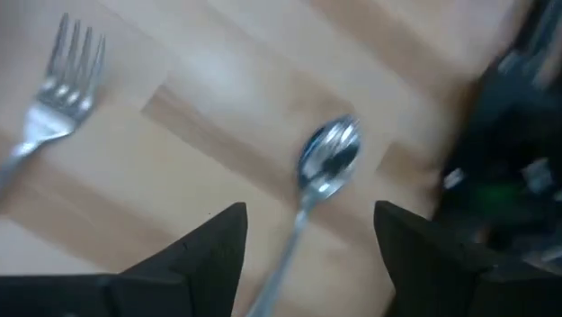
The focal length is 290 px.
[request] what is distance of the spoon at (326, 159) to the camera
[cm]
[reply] About 20.3cm
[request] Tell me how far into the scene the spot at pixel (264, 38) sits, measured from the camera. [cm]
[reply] About 20.7cm
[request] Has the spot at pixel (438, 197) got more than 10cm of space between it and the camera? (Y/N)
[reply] Y
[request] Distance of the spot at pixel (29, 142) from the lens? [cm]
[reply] About 17.0cm
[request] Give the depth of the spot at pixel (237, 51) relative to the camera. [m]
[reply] About 0.202m
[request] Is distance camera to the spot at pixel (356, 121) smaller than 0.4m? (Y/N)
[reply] Y
